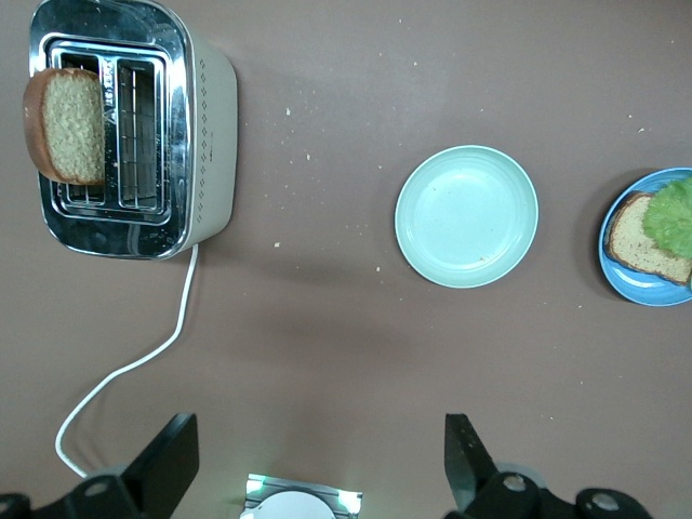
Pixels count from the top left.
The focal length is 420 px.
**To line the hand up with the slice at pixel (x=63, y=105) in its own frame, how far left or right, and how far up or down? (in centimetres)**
24.7 centimetres left; 18.6 centimetres up

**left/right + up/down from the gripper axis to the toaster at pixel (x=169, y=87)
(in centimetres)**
16.0 centimetres left; 20.8 centimetres up

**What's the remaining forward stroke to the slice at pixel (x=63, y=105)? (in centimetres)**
22.6 centimetres

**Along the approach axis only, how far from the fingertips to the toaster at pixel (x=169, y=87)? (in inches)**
9.7 inches

